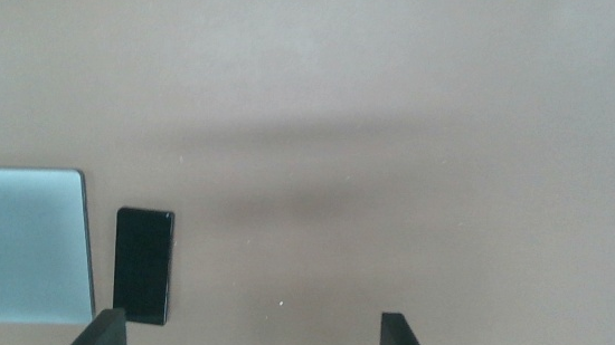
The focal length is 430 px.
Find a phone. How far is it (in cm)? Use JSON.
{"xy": [144, 265], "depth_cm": 56.6}
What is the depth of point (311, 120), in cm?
53.5
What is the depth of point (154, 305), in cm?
57.8
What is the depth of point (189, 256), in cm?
57.2
